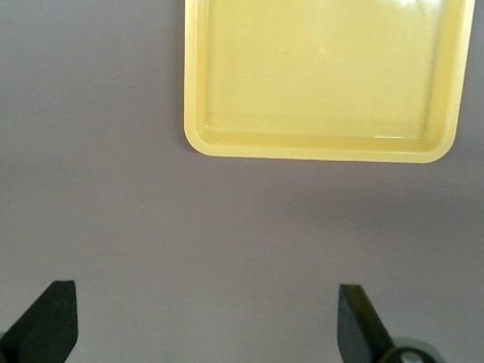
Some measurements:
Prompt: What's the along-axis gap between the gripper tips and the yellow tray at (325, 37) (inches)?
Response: Looks like 15.8 inches.

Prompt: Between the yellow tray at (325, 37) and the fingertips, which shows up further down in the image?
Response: In the image, the fingertips appear further down.

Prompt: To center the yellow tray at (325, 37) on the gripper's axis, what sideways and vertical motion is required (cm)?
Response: It's 11.9 centimetres to the right and 12.9 centimetres up in the gripper's frame.

